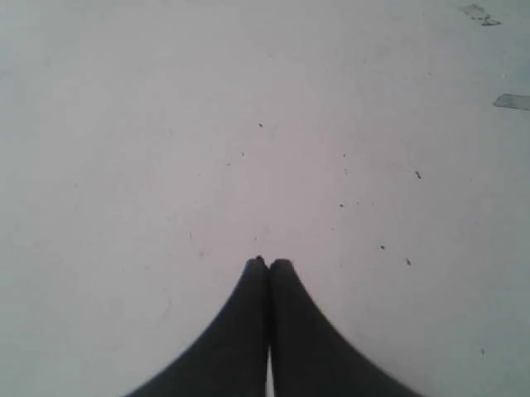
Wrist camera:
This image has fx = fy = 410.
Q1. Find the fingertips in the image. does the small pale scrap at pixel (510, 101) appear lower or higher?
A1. higher

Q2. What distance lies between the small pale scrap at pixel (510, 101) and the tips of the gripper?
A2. 32.6 cm

